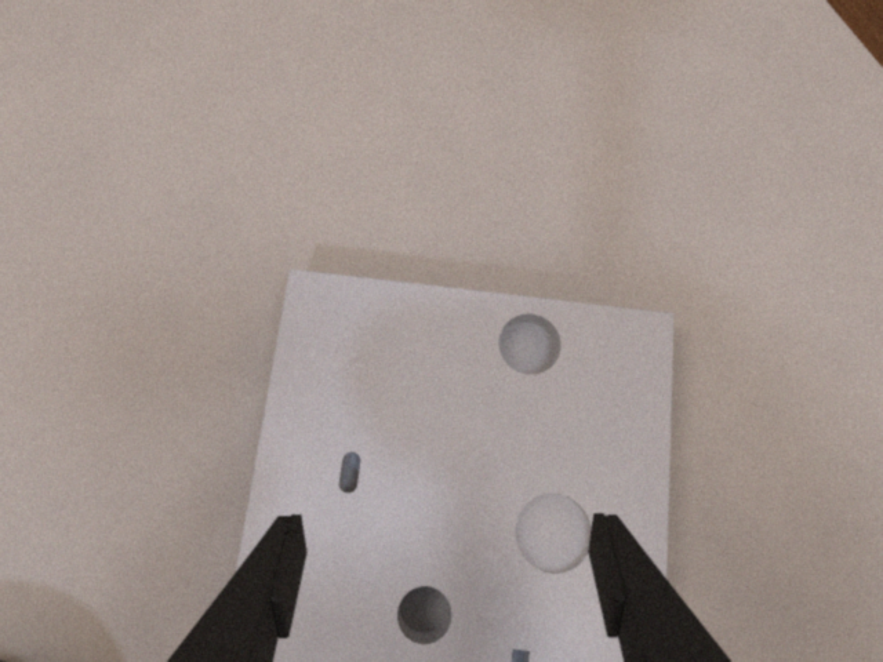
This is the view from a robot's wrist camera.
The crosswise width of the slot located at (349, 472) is 6 mm.
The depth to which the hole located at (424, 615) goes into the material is 21 mm.
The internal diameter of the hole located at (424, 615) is 16 mm.
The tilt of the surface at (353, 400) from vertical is 90°.
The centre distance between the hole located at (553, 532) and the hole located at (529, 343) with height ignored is 59 mm.
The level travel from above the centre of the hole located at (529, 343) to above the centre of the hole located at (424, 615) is 88 mm.
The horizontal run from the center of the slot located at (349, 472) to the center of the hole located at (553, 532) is 64 mm.
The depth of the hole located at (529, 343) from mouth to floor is 10 mm.
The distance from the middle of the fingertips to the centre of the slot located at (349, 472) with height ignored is 31 mm.
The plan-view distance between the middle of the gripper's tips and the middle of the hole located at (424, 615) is 26 mm.
